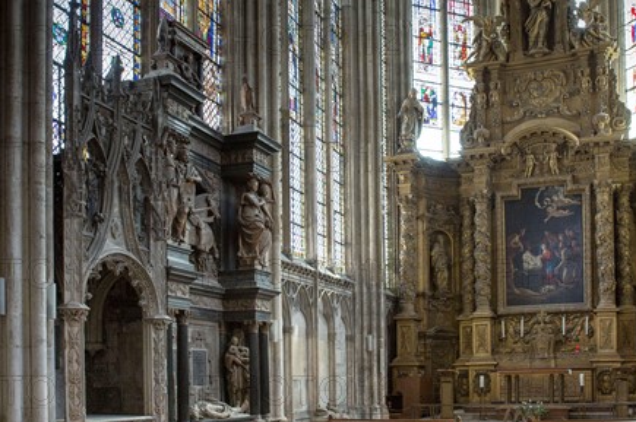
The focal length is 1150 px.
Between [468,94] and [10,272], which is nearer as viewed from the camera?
[10,272]

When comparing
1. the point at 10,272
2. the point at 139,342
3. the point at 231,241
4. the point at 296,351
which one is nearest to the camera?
the point at 10,272

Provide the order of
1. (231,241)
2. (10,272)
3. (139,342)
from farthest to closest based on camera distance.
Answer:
(231,241), (139,342), (10,272)

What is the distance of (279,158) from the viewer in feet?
95.2

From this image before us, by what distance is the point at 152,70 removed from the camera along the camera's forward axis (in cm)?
2239

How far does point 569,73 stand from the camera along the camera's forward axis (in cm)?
3848

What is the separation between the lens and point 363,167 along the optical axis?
117ft

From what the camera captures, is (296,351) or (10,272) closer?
(10,272)

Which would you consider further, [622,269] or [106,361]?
[622,269]

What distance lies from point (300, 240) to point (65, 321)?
1462 cm

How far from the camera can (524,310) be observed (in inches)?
1483

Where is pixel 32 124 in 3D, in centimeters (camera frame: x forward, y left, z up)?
(1659, 408, 124)

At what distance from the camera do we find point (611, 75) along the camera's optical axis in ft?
123

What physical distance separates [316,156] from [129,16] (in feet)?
32.2

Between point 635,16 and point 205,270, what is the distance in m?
23.1

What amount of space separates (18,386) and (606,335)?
2420 centimetres

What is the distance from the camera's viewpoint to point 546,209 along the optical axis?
3833cm

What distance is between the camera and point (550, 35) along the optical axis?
129ft

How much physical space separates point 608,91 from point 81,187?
23.5 meters

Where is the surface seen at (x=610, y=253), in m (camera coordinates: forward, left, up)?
(36.62, -9.34, -1.36)

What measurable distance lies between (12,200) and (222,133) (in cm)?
1094

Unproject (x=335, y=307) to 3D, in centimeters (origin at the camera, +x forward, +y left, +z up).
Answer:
(3332, -51, -279)

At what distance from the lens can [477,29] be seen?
41204mm
